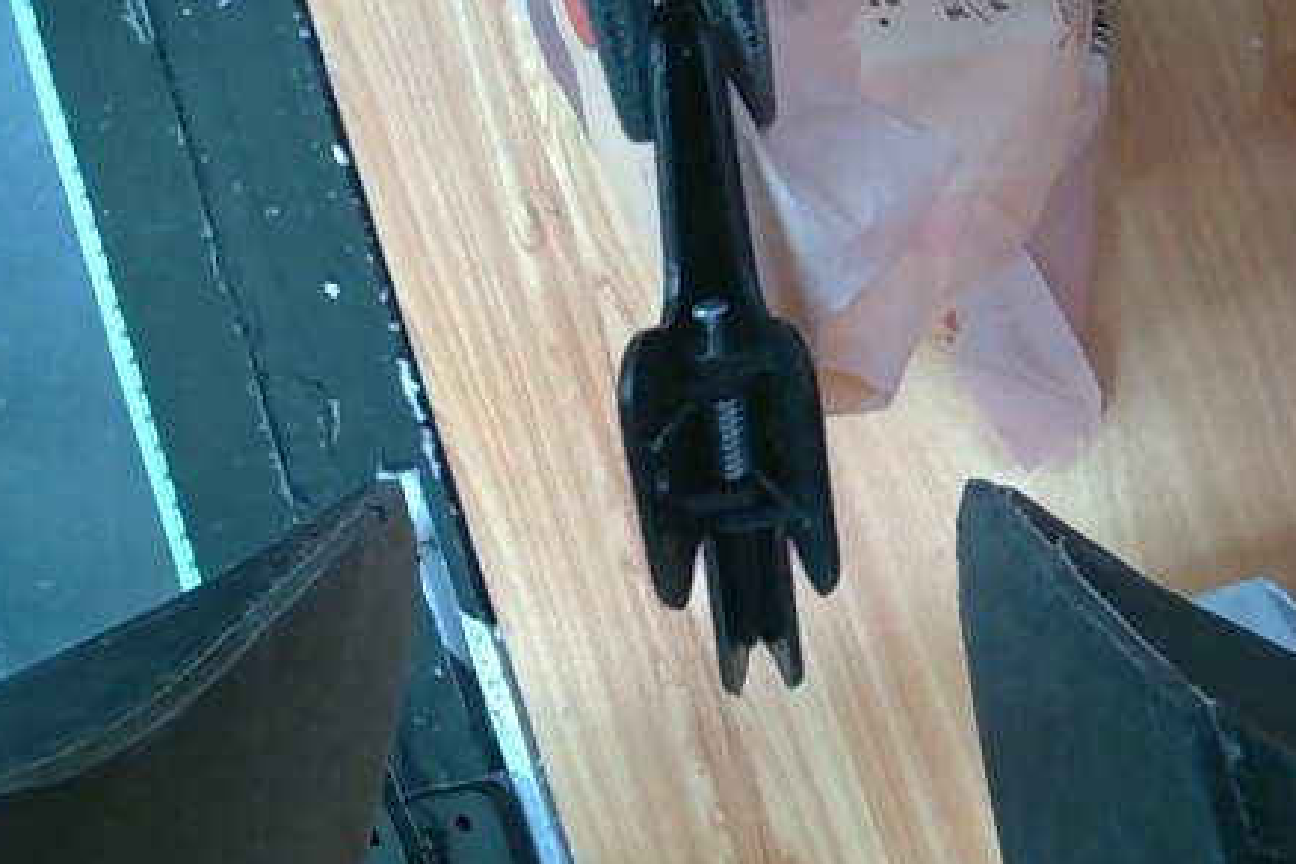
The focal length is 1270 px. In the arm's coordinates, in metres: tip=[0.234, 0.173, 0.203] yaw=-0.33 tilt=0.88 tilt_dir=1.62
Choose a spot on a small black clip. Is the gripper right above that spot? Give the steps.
Small black clip: pixel (717, 383)
Going straight down, the gripper lands at: (658, 511)
Gap right in the image ≈ 0.008 m
Gap up in the image ≈ 0.017 m
Image right, in the arm's axes = (cos(yaw), sin(yaw)) = (cos(-0.33), sin(-0.33)) = (0.946, -0.324)
Image up, in the arm's axes = (-sin(yaw), cos(yaw)) = (0.324, 0.946)
Move = gap right × image right + gap up × image up = 0.008 × (0.946, -0.324) + 0.017 × (0.324, 0.946) = (0.013, 0.013) m
Target = tip + move = (0.234, 0.173) + (0.013, 0.013) = (0.247, 0.186) m
Distance to move = √(0.013² + 0.013²) = 0.018 m
Lined up (within 0.02 m)? 0.018 < 0.02, so yes
